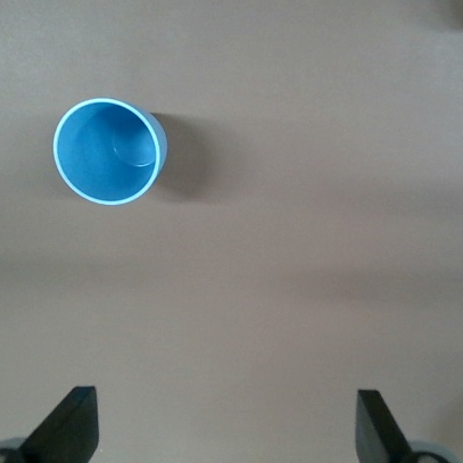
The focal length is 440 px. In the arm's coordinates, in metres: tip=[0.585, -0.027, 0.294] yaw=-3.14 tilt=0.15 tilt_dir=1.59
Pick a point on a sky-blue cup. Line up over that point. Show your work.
Sky-blue cup: pixel (109, 146)
Spot straight below the gripper: (245, 220)
Error right in the picture ≈ -0.128 m
Error up in the picture ≈ 0.077 m
Picture right, in the arm's axes = (cos(yaw), sin(yaw)) = (cos(-3.14), sin(-3.14)) = (-1.000, -0.002)
Picture up, in the arm's axes = (-sin(yaw), cos(yaw)) = (0.002, -1.000)
Move = error right × picture right + error up × picture up = -0.128 × (-1.000, -0.002) + 0.077 × (0.002, -1.000) = (0.128, -0.077) m
New position = tip + move = (0.585, -0.027) + (0.128, -0.077) = (0.713, -0.104) m
Distance to move = √(0.128² + (-0.077)²) = 0.149 m
Already lined up (within 0.02 m)? 0.149 ≥ 0.02, so no
